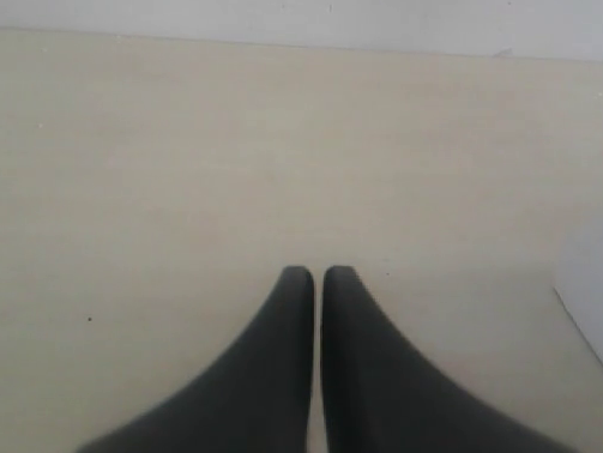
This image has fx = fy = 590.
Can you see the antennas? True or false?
false

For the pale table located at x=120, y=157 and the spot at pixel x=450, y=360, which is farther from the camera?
pale table located at x=120, y=157

